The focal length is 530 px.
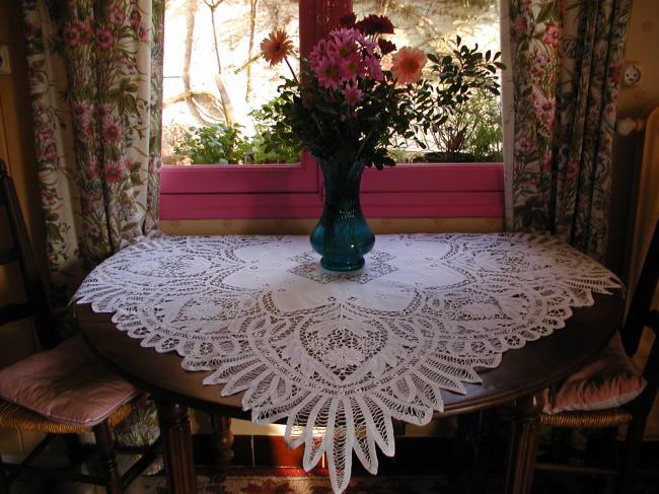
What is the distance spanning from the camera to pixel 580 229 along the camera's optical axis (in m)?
1.56

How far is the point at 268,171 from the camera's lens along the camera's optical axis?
1.72m

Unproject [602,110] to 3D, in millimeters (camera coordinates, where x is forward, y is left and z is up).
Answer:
(1465, -748, 375)

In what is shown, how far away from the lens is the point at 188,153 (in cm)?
179

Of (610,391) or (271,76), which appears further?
(271,76)

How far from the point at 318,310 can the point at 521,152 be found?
84 centimetres

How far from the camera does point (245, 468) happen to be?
6.15 feet

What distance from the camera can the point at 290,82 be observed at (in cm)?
120

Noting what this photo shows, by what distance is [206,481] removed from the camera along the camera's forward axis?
5.93 ft

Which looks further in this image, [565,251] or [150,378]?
[565,251]

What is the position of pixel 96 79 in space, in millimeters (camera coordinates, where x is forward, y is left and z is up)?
(1473, 640, 460)

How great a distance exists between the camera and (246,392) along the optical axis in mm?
820

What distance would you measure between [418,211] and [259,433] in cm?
95

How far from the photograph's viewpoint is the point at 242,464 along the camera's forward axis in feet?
6.23

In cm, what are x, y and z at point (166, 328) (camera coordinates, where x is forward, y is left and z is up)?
(102, 31, -16)

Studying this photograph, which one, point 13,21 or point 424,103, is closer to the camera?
point 424,103

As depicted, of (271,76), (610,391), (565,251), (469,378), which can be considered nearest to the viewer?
(469,378)

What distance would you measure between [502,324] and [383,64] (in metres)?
0.85

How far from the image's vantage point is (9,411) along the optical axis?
123 centimetres

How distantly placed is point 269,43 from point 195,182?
70 cm

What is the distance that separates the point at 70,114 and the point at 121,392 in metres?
0.82

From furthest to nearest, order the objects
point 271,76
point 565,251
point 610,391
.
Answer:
1. point 271,76
2. point 565,251
3. point 610,391

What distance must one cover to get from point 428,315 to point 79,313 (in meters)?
0.72
